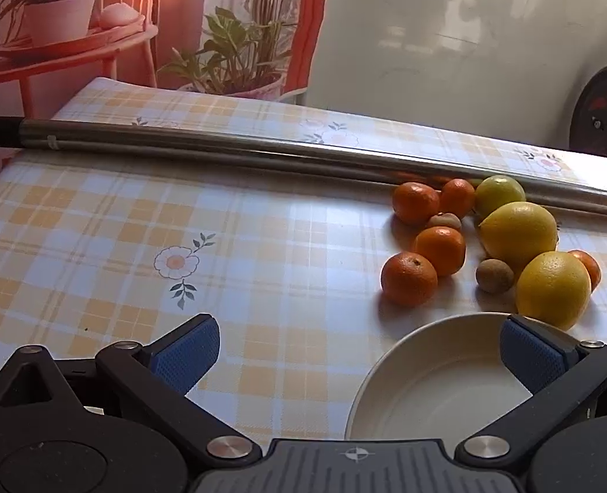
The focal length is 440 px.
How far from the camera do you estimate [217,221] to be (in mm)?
328

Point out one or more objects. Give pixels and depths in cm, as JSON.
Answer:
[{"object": "empty cream bowl", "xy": [425, 395], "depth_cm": 23.1}, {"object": "long metal pole", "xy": [250, 150], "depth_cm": 36.7}, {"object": "checked tablecloth", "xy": [74, 228], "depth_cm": 30.0}]

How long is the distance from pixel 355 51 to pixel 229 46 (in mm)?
543

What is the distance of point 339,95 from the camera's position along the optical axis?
4.726 ft

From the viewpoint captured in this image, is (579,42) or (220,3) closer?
(220,3)

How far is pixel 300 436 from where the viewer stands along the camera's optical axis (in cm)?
21.3

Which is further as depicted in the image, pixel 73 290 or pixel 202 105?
pixel 202 105

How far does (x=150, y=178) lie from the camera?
1.167ft

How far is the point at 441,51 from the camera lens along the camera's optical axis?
4.307 ft

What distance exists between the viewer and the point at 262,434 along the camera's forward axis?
212mm

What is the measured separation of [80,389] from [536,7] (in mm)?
1593

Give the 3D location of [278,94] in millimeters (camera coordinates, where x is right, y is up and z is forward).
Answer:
(-74, 413, 1144)

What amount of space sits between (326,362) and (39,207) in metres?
0.26

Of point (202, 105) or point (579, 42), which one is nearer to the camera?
point (202, 105)

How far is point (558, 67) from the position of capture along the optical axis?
50.83 inches

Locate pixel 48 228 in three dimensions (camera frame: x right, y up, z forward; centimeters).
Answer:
(-19.7, 1.0, 29.5)

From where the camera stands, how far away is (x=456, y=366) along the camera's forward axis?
245mm

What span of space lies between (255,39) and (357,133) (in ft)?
2.21
